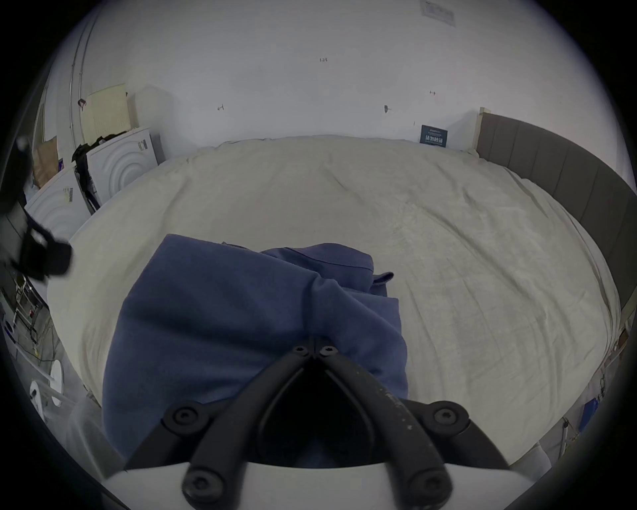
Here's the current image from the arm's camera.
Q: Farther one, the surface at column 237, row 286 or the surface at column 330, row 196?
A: surface at column 330, row 196
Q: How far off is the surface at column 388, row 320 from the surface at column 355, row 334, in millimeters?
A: 28
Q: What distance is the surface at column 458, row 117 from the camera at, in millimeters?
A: 699
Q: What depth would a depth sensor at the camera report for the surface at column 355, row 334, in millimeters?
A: 98
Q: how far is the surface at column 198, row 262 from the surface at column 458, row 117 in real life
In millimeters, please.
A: 1354
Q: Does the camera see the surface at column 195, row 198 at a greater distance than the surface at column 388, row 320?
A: yes
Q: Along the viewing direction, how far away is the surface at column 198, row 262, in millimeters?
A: 111
